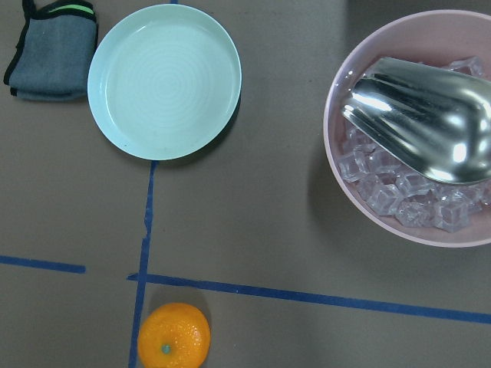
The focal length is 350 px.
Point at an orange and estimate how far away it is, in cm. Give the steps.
Position in the image: (174, 336)
Edges: (139, 335), (210, 335)
Size in pixels = 210 - 139 = 71 px
Real size ≈ 7.4 cm
Depth = focal length × real size / size in pixels = 350 × 7.4 / 71 = 36.5 cm
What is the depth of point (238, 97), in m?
0.401
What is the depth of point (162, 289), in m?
0.415
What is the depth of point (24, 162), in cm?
45.2
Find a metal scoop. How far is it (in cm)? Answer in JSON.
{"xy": [429, 115], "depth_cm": 32.0}
